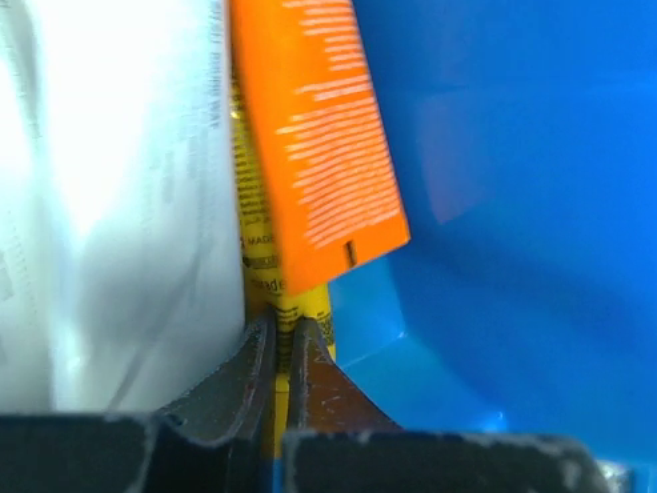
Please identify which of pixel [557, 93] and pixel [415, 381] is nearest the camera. That would be pixel [557, 93].
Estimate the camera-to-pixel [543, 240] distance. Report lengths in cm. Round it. 11 cm, roughly.
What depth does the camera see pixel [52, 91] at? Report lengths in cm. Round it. That's 10 cm.
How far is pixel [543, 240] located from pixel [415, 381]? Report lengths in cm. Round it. My estimate is 9 cm.
